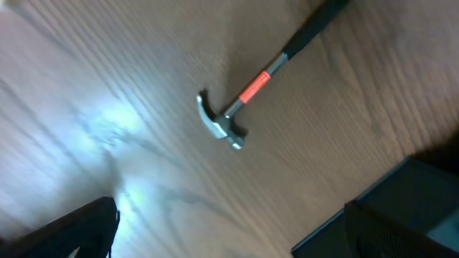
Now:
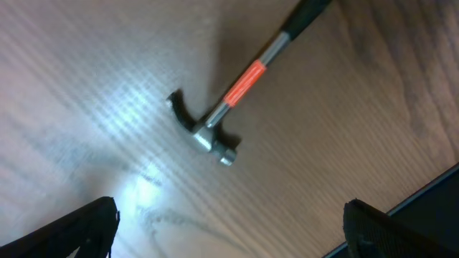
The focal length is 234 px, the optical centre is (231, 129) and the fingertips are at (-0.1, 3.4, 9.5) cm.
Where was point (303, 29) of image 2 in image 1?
[296, 52]
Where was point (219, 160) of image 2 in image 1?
[231, 145]
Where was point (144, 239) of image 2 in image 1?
[160, 215]
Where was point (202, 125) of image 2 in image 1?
[221, 116]
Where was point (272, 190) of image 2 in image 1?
[269, 174]
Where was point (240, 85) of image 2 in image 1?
[252, 88]
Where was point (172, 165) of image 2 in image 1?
[192, 149]
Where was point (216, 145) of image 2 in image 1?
[230, 133]
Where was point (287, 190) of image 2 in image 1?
[280, 176]
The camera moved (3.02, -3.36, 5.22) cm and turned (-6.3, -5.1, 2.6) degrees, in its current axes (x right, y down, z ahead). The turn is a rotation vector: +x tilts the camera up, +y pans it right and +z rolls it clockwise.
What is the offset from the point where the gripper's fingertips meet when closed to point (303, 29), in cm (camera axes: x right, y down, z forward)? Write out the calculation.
Same point in image 1: (296, 52)
Lens distortion: small, but there's too little parallax to triangulate reliably
Estimated depth ≈ 15.5 cm
Right of the camera = (x - centre x) · depth / focal length = (303 - 231) · 15.5 / 234 = 4.8 cm
Down from the camera = (y - centre y) · depth / focal length = (29 - 129) · 15.5 / 234 = -6.6 cm
Offset = (right, down, depth) - fingertips = (4.8, -6.6, 15.5) - (-0.1, 3.4, 9.5) = (4.9, -10.0, 6.0) cm
Is that point where the fingertips would close? no
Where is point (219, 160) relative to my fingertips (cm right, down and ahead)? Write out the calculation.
Same point in image 1: (231, 145)
Lens distortion: small
With the camera's turn undone = (231, 145) rotated by (6.3, 5.1, -2.6) degrees = (252, 119)
Shift in y = 119 - 160 = -41 px
Pixels from centre = 119 - 129 = -10 px
Depth = (focal length · move down - pixels from centre · move ahead) / shift = (234 · (-3.36) - (-10) · 5.22) / (-41) = (-786.24 - (-52.2)) / (-41) = -734.04 / (-41) = 17.9 cm
Right of the camera = (x - centre x) · depth / focal length = (219 - 231) · 17.9 / 234 = -0.9 cm
Down from the camera = (y - centre y) · depth / focal length = (160 - 129) · 17.9 / 234 = 2.4 cm
Offset = (right, down, depth) - fingertips = (-0.9, 2.4, 17.9) - (-0.1, 3.4, 9.5) = (-0.8, -1.0, 8.4) cm
Is that point where the fingertips would close? no
